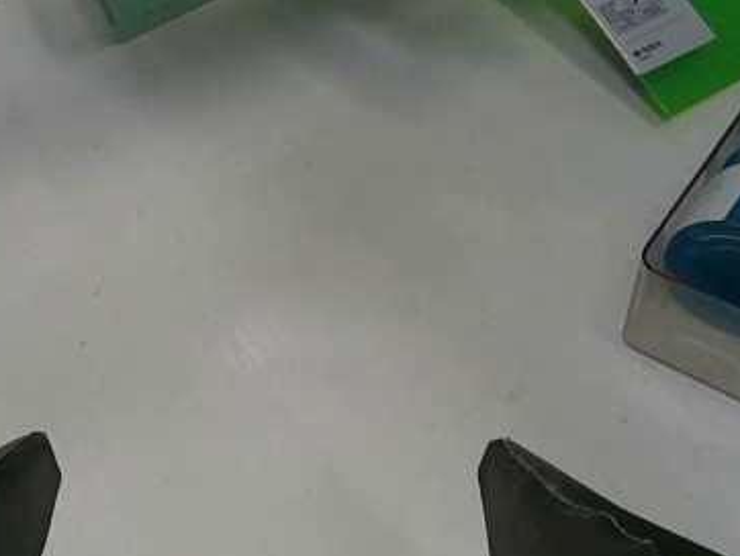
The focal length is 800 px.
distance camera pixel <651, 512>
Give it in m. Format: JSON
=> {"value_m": 0.324}
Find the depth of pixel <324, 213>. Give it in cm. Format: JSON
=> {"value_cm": 43.9}
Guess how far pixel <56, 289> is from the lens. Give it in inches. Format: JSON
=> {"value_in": 17.0}
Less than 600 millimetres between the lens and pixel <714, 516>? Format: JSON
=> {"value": true}
